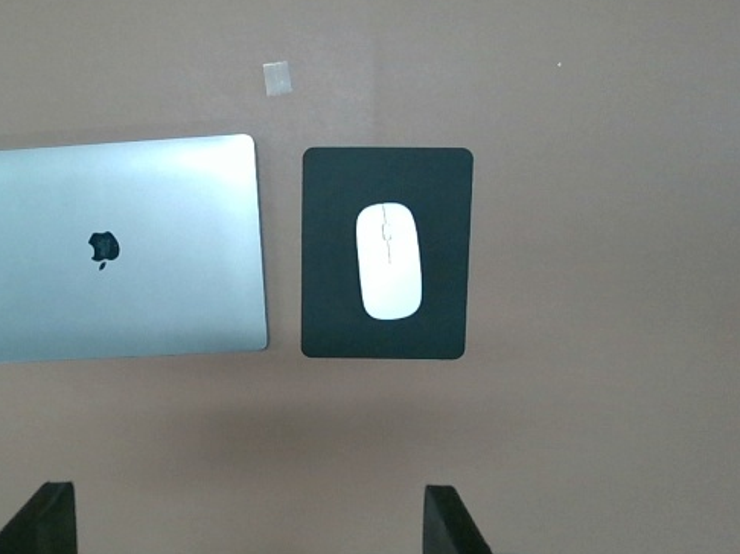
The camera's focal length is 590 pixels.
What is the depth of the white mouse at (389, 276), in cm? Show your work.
Real size ~ 11.2 cm
Edge pixels: (383, 204), (394, 318)
Size in pixels = sqrt((394 - 383)**2 + (318 - 204)**2) = 115 px
Distance from the camera = focal length * real size / size in pixels = 590 * 11.2 / 115 = 57.5 cm
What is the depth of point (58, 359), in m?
0.60
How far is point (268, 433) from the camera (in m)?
0.61
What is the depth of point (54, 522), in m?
0.14
